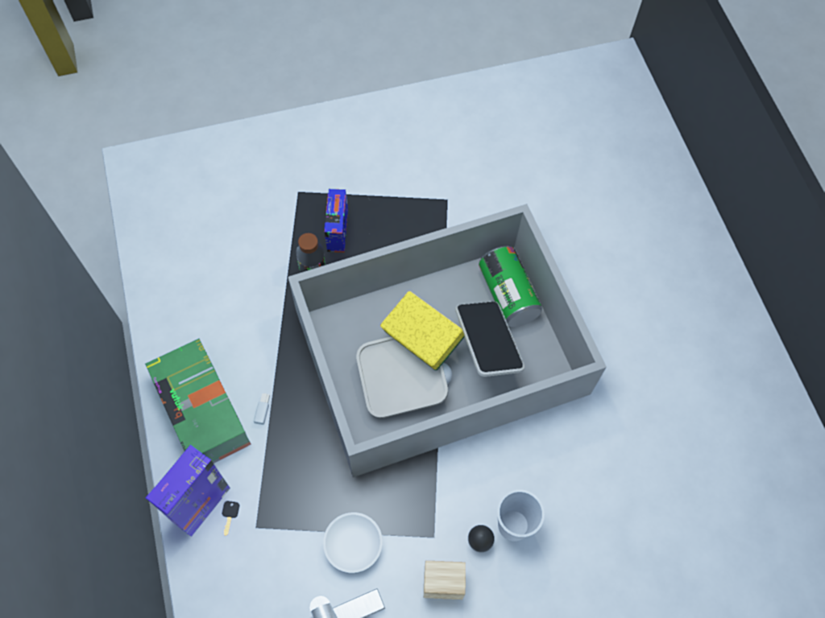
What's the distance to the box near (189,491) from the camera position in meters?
1.20 m

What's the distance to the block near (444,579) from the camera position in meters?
1.24 m

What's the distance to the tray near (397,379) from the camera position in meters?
1.39 m

